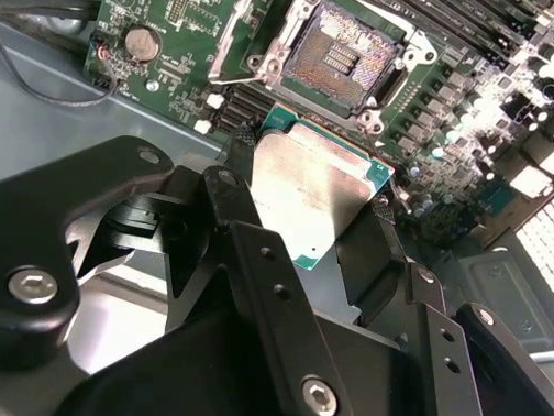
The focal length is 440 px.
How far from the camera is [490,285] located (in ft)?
0.915

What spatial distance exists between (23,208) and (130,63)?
0.225 meters

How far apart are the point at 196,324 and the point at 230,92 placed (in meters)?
0.228

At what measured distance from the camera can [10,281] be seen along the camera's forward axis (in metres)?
0.063

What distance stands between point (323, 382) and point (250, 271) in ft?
0.080

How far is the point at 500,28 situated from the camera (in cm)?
25.7

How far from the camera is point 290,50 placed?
10.53 inches

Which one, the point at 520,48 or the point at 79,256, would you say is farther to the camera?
the point at 520,48

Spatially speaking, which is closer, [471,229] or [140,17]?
[140,17]

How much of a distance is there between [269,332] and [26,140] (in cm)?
20.1

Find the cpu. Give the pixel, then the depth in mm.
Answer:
(311, 182), 149 mm

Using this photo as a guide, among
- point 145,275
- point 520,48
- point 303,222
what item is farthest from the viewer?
point 520,48

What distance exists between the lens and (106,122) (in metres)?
0.264

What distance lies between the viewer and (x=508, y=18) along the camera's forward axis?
252 millimetres

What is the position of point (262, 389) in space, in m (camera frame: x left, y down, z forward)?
(0.002, 0.028, 0.066)

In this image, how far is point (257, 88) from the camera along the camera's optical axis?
0.286 metres

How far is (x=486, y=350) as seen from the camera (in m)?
0.107

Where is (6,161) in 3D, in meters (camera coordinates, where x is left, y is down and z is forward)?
(0.127, -0.022, 0.201)
